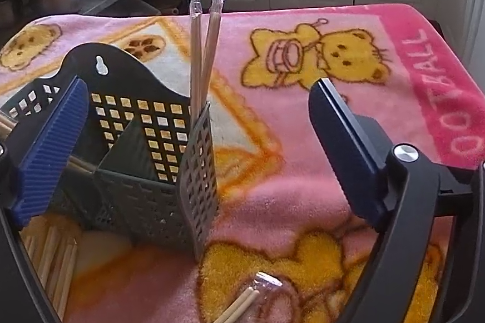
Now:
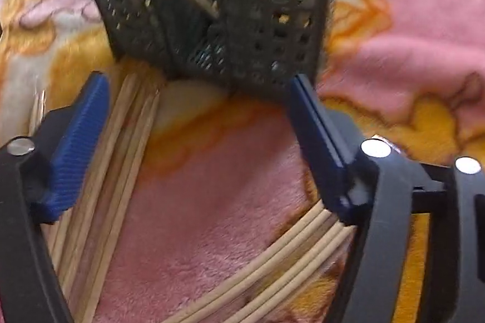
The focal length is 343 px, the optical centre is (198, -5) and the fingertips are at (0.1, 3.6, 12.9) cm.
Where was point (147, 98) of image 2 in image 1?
[67, 247]
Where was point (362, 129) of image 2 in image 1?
[249, 266]
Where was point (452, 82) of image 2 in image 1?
[337, 216]
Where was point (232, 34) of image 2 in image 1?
[119, 207]
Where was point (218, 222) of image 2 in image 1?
out of view
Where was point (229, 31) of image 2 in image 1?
[117, 205]
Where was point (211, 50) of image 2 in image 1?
[109, 214]
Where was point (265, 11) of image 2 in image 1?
[139, 196]
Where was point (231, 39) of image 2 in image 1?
[120, 210]
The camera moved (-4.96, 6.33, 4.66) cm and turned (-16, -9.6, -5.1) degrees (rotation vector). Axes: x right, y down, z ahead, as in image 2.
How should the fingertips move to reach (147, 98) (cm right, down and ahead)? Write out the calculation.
Same point in image 1: (67, 247)
Lens distortion: too large to triangulate
Depth ≈ 24.9 cm
Right of the camera ≈ -3.8 cm
Down from the camera ≈ 7.8 cm
Offset = (right, down, depth) - fingertips = (-3.8, 7.8, 24.9) - (0.1, 3.6, 12.9) = (-3.9, 4.2, 12.0) cm
Between the fingers? no
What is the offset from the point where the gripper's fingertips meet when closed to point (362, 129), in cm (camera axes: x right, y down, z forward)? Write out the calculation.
Same point in image 1: (249, 266)
Lens distortion: too large to triangulate
Depth ≈ 19.8 cm
Right of the camera ≈ 11.1 cm
Down from the camera ≈ 9.1 cm
Offset = (right, down, depth) - fingertips = (11.1, 9.1, 19.8) - (0.1, 3.6, 12.9) = (11.0, 5.5, 6.9) cm
Between the fingers? no
